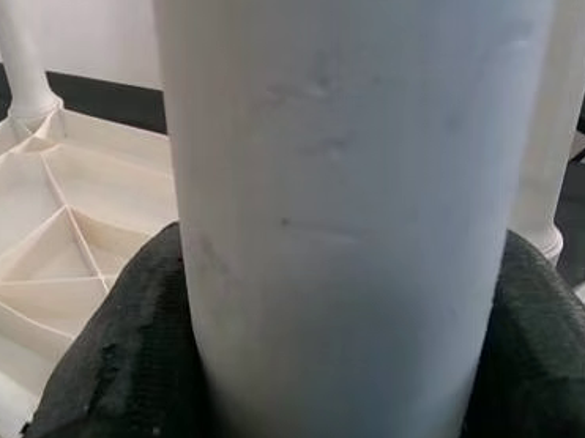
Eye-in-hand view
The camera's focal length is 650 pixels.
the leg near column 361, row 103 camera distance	5.0 cm
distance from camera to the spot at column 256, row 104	5.1 cm
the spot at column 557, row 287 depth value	6.9 cm
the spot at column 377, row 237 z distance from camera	5.3 cm
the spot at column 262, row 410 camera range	6.2 cm
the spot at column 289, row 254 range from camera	5.4 cm
